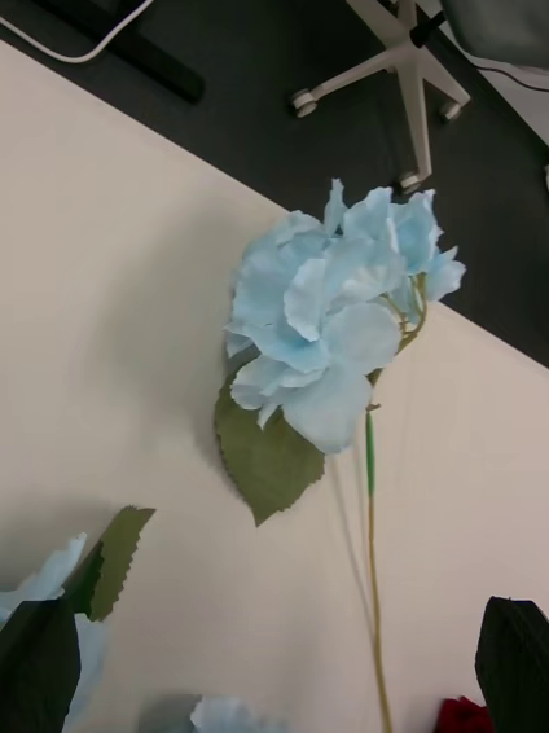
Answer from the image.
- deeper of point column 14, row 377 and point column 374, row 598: point column 374, row 598
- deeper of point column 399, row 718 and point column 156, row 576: point column 399, row 718
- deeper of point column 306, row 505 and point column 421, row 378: point column 421, row 378
